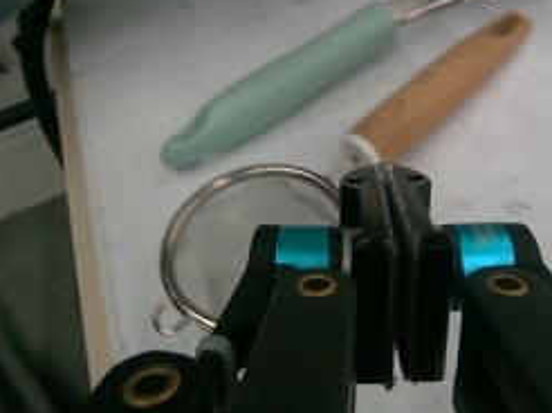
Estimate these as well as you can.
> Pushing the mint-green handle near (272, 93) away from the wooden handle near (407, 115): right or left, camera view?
left
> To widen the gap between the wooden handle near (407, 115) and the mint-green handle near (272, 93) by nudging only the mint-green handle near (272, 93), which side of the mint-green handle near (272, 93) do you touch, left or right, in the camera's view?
right
